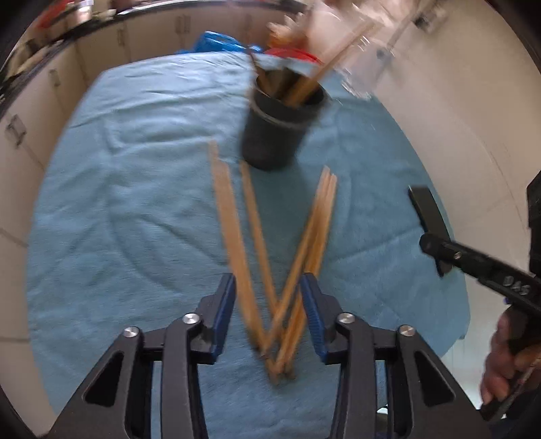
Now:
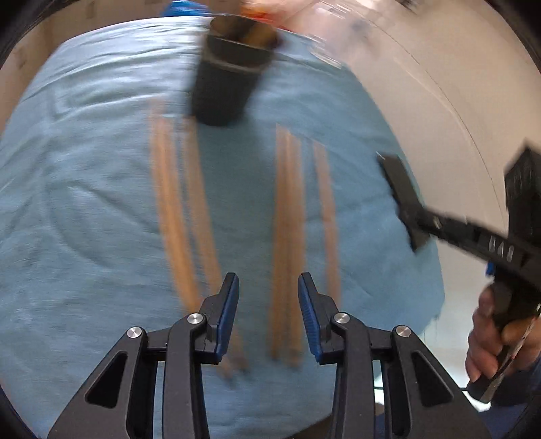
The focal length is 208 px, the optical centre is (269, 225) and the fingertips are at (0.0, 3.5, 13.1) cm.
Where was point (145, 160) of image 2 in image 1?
[208, 201]
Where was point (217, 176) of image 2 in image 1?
[272, 217]
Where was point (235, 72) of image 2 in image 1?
[284, 128]
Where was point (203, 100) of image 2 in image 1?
[254, 147]
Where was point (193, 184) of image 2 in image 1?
[253, 224]
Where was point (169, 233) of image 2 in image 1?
[233, 266]
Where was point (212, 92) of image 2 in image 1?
[263, 142]
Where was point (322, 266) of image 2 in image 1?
[358, 291]
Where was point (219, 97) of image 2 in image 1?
[270, 147]
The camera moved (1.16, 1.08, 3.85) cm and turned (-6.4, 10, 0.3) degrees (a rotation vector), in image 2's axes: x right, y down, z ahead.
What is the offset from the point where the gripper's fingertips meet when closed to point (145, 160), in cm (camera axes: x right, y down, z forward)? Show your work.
In image 1: (208, 201)
Lens distortion: too large to triangulate
Depth ≈ 16.0 cm
Right of the camera ≈ -11.3 cm
Down from the camera ≈ -5.9 cm
Offset = (right, down, depth) − fingertips = (-11.3, -5.9, 16.0) − (0.0, 3.5, 13.1) = (-11.3, -9.4, 2.9) cm
Would closing now pinch that exact spot? no
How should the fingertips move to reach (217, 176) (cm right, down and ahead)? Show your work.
In image 1: (272, 217)
Lens distortion: too large to triangulate
Depth ≈ 18.3 cm
Right of the camera ≈ -4.7 cm
Down from the camera ≈ -4.4 cm
Offset = (right, down, depth) − fingertips = (-4.7, -4.4, 18.3) − (0.0, 3.5, 13.1) = (-4.7, -7.9, 5.2) cm
Would closing now pinch that exact spot? no
